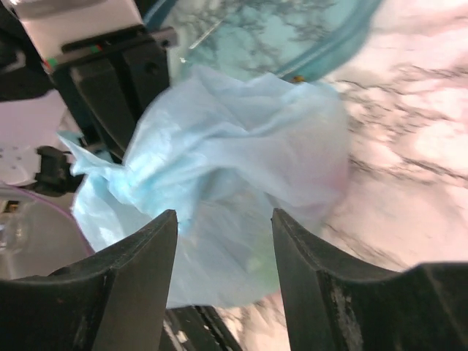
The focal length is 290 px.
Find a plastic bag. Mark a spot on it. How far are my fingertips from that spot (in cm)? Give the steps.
Where the fingertips would meet: at (224, 215), depth: about 14.9 cm
Plastic bag: at (224, 150), depth: about 18.0 cm
Forward = object depth - fingertip depth = 18.0 - 14.9 = 3.1 cm
Right of the fingertips: about -0.1 cm
Down from the fingertips: about -3.6 cm
Total distance = sqrt(forward^2 + right^2 + down^2) = sqrt(3.1^2 + (-0.1)^2 + (-3.6)^2) = 4.8 cm
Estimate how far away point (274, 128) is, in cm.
22.0
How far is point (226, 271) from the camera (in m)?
0.27
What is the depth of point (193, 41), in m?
0.51
